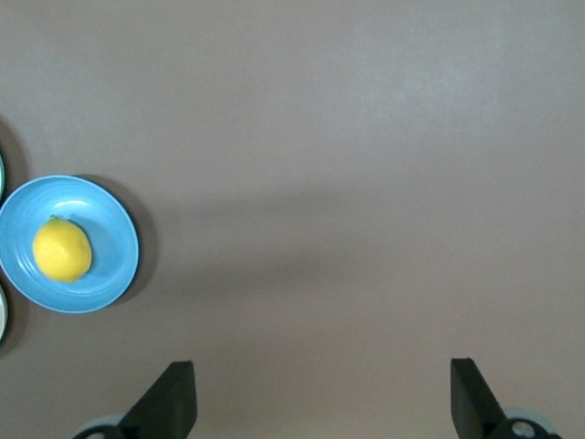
> If the arm's fingers were set just wide enough for the blue plate at x=76, y=200, would they be too narrow for the lemon?
no
> If a camera held a short fixed distance away must tile images to capture a whole object, which of the blue plate at x=76, y=200 or the lemon would need more tiles?
the blue plate
